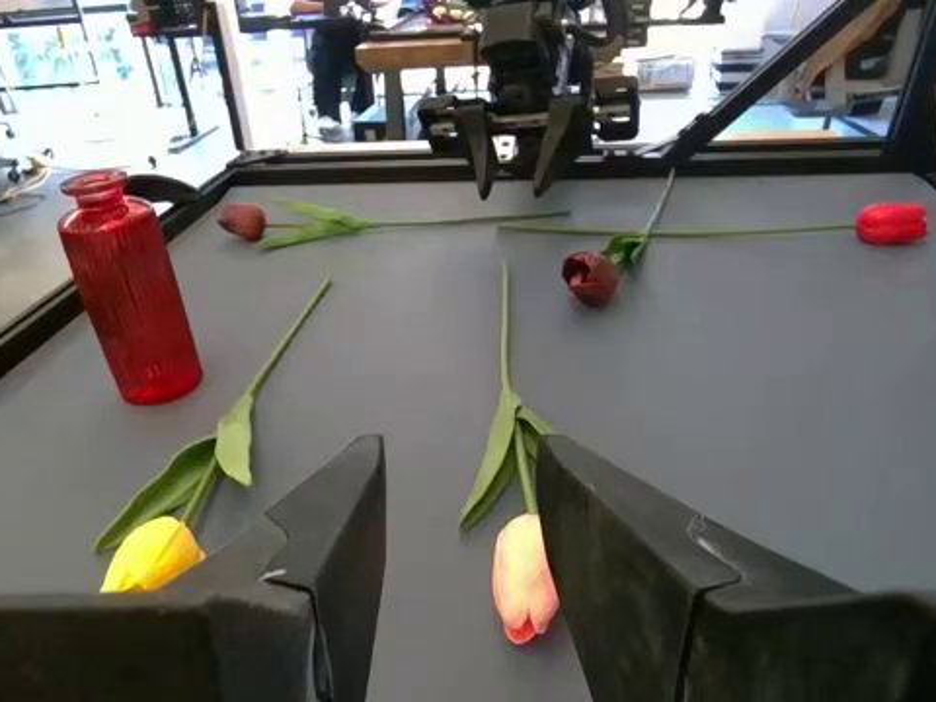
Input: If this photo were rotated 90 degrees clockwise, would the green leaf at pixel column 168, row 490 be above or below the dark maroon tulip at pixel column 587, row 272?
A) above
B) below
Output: A
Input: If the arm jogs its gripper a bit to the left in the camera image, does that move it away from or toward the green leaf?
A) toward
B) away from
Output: A
